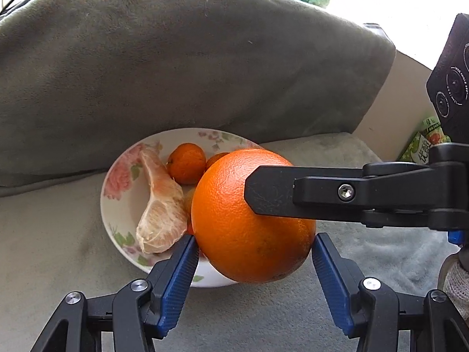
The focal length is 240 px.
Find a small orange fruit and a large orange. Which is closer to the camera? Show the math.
Small orange fruit: at (187, 160), depth ≈ 21.5 cm
Large orange: at (248, 246), depth ≈ 9.6 cm
Comparison: 9.6 < 21.5
Closer: large orange
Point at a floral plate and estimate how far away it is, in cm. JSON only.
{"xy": [125, 193], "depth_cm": 19.0}
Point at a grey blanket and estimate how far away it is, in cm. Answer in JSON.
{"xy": [92, 69], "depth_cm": 14.3}
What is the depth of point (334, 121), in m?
0.368
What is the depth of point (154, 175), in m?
0.192
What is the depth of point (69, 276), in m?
0.138
